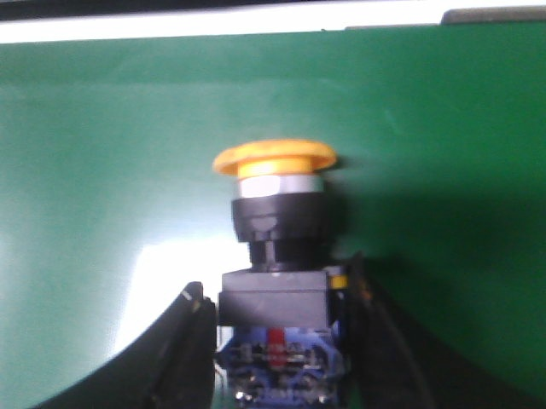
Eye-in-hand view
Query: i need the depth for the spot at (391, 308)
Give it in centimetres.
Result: 9.0
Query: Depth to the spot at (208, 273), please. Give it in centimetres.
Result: 15.1
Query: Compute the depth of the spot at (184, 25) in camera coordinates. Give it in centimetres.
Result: 16.4
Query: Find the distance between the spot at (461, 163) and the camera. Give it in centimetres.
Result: 14.1
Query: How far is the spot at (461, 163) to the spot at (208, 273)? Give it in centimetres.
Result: 9.5
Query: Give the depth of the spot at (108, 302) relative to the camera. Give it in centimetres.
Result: 15.7
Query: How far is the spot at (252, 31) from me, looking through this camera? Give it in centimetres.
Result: 16.1
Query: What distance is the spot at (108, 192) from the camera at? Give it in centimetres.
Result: 16.2
